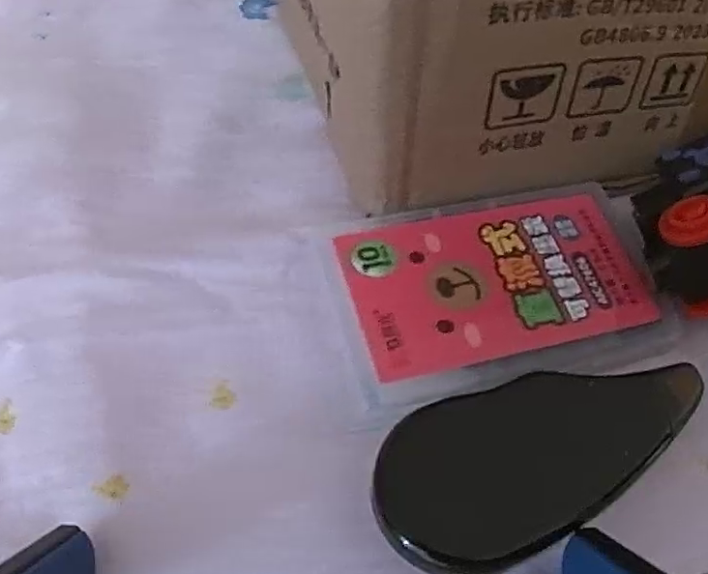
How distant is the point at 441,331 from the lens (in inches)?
6.64

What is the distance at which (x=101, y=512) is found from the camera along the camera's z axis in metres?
0.146

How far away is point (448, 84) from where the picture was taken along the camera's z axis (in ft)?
0.526

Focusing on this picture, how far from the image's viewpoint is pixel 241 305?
181mm

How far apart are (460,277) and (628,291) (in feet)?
0.148

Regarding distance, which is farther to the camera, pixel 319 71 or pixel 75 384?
pixel 319 71

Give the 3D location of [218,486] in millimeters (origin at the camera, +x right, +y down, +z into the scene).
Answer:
(-30, 44, 152)

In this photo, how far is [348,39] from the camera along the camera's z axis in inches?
6.54

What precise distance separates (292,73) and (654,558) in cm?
18.6

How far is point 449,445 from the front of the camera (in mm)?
149

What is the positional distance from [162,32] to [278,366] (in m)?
0.154

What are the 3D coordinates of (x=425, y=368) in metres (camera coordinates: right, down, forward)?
(0.016, 0.018, 0.163)

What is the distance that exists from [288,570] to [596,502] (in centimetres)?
6.6

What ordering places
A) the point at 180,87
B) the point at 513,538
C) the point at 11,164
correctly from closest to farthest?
the point at 513,538 < the point at 11,164 < the point at 180,87

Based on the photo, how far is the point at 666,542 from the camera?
0.484 ft

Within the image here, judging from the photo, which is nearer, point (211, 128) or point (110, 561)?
point (110, 561)

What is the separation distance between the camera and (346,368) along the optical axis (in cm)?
17.2

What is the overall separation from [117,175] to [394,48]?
10.0cm

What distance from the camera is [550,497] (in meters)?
0.139

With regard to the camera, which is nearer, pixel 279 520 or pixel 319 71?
pixel 279 520

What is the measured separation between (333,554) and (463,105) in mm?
106

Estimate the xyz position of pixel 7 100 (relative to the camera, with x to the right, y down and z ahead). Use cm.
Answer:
(-12.2, -6.9, 23.0)

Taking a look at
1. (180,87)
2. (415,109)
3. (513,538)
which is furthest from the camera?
(180,87)
